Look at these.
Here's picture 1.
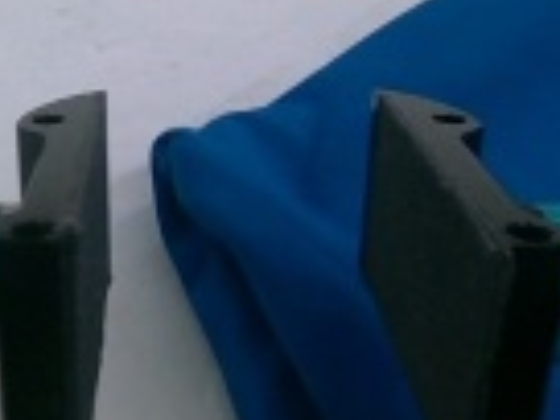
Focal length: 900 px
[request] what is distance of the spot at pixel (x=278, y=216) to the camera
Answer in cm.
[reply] About 12.2 cm.
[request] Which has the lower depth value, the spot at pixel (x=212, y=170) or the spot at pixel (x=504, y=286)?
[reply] The spot at pixel (x=504, y=286).
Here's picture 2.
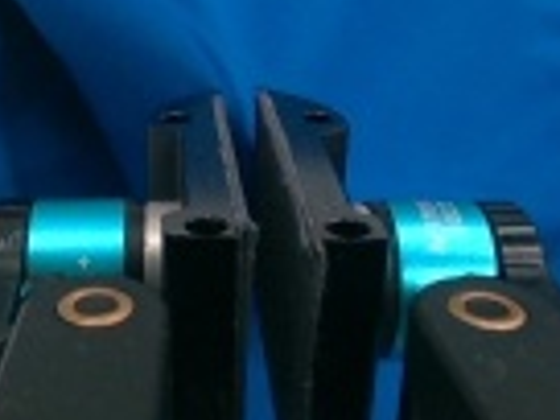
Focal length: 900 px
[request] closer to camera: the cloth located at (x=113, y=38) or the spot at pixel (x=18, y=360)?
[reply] The spot at pixel (x=18, y=360).
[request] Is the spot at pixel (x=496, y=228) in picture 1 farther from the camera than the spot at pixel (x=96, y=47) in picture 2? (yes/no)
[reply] No.
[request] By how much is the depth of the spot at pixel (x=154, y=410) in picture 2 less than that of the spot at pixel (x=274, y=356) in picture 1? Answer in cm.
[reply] 5.6 cm.
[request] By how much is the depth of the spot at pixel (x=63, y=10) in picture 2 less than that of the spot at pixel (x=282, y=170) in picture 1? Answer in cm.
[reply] 2.7 cm.
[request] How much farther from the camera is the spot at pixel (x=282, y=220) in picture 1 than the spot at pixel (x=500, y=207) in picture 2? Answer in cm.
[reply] 3.1 cm.
